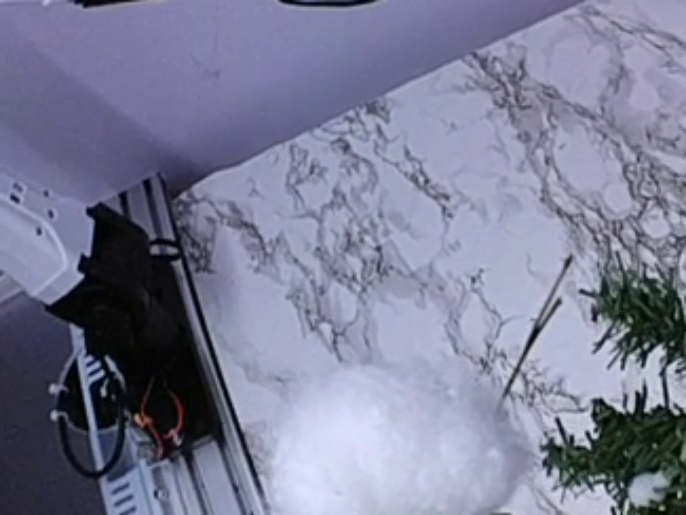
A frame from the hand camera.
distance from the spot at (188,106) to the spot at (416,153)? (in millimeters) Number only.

239

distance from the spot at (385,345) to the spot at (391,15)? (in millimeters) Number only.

356

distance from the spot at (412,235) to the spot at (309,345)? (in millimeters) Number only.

128

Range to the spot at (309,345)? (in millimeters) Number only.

582

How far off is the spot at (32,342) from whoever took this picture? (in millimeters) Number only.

673

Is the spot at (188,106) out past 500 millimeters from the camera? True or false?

True.

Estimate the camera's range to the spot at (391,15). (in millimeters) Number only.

723

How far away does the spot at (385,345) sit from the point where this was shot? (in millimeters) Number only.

560

